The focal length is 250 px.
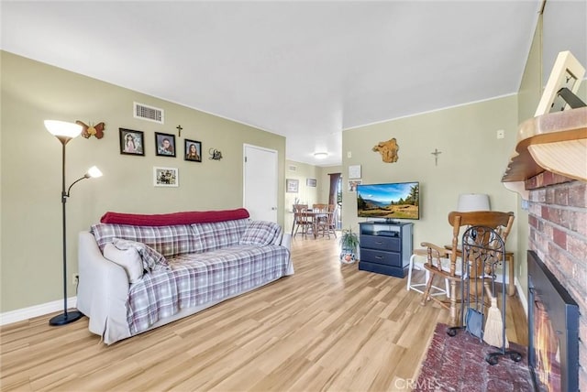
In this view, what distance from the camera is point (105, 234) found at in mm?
2389

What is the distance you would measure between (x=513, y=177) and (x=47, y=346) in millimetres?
3177

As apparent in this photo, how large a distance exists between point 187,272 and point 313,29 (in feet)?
7.50

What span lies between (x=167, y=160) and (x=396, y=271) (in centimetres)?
337

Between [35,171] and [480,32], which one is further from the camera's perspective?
[35,171]

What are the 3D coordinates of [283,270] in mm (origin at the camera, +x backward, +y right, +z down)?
(-3252, -125, 971)

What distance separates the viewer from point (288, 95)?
3072 millimetres

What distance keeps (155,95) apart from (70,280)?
2244 mm

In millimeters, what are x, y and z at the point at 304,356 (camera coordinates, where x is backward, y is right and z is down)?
(-1703, 78, 1095)

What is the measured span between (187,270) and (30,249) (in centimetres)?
146

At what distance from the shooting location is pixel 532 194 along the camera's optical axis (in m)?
1.31

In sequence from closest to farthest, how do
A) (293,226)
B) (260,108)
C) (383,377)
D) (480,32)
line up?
(383,377) → (480,32) → (260,108) → (293,226)

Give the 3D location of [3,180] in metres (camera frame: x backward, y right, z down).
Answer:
(-2.17, -2.52, -0.13)

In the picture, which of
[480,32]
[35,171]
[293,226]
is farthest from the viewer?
[293,226]

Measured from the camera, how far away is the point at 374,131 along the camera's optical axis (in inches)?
164

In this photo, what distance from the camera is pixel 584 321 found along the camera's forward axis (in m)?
0.68

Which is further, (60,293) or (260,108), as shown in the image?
(260,108)

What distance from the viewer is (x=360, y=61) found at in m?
2.31

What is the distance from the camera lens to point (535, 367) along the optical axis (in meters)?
1.27

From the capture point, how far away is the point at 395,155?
3916 mm

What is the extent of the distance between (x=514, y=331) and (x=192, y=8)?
3.37 metres

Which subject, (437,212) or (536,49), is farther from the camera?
(437,212)

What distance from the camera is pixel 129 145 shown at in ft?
9.55
